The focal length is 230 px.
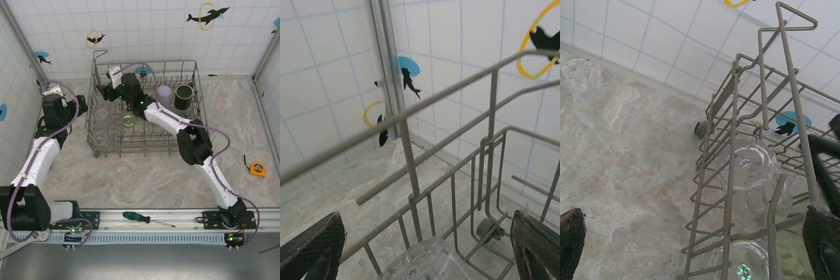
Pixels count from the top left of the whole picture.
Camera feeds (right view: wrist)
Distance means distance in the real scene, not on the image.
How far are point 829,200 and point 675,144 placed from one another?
28.0cm

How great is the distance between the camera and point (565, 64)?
0.412m

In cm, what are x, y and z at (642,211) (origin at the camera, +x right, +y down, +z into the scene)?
(-8.1, 10.1, 31.8)

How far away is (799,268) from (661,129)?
0.313m

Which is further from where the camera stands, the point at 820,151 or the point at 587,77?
the point at 587,77

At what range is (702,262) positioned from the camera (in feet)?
0.963

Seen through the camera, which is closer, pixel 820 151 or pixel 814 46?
pixel 820 151

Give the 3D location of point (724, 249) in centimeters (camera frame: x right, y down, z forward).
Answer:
(1.8, 8.1, 16.8)

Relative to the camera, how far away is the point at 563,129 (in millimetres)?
339

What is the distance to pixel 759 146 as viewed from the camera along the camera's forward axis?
25.3cm

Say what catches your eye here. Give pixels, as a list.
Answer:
- wires (730, 146)

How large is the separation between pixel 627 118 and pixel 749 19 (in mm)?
269

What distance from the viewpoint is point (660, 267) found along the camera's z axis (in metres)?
0.287

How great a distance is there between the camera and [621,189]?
0.323m

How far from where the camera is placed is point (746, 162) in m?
0.254

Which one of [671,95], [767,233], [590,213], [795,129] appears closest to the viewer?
[767,233]

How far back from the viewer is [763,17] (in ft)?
1.256

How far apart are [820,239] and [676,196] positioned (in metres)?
0.283
